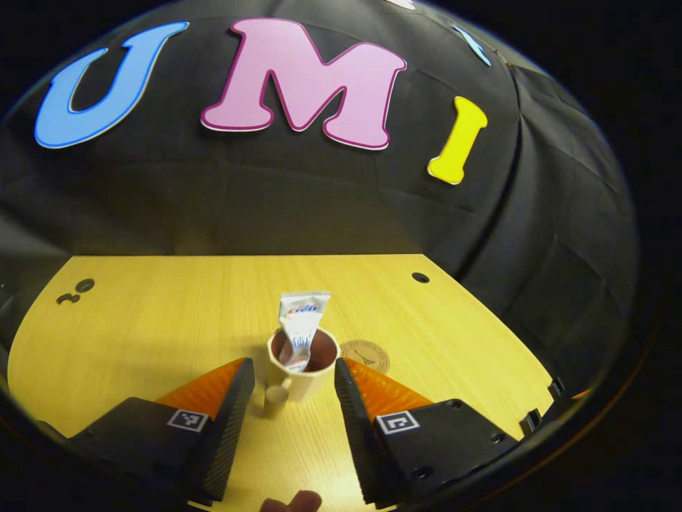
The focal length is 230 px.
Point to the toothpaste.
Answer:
(302, 328)

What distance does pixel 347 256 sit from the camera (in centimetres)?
60.8

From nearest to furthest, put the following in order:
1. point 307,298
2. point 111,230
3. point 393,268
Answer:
point 307,298 → point 111,230 → point 393,268

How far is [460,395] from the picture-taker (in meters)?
0.265

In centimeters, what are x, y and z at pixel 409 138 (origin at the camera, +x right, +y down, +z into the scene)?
(16.6, -29.3, 43.0)

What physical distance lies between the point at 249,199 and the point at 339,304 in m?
0.291

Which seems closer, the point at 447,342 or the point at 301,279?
the point at 447,342

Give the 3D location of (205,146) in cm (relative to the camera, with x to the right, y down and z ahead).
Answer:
(-22.2, -22.1, 29.8)

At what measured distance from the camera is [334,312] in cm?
39.8

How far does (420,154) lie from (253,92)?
0.387 metres

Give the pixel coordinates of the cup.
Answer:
(300,370)

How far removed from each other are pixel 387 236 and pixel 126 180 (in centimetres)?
63.5

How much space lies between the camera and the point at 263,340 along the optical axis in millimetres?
302

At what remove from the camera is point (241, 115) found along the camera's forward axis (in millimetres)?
286

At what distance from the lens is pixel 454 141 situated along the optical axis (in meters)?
0.471

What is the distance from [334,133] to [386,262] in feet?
1.315

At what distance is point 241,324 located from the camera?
31.6 centimetres

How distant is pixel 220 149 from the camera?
315 millimetres
